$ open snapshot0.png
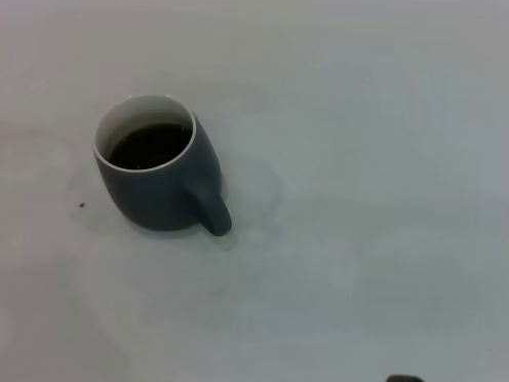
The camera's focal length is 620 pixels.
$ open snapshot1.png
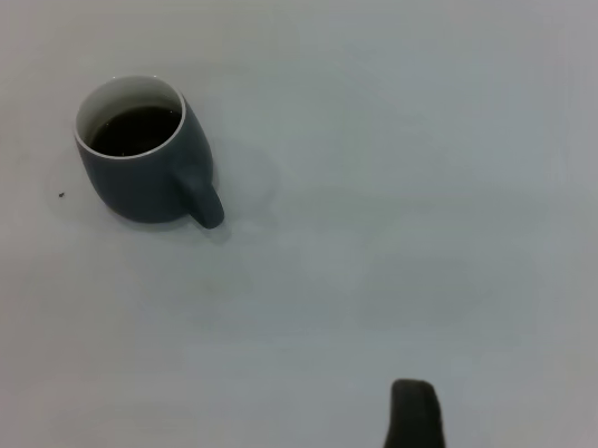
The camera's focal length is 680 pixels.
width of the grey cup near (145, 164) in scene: 9.8 cm.
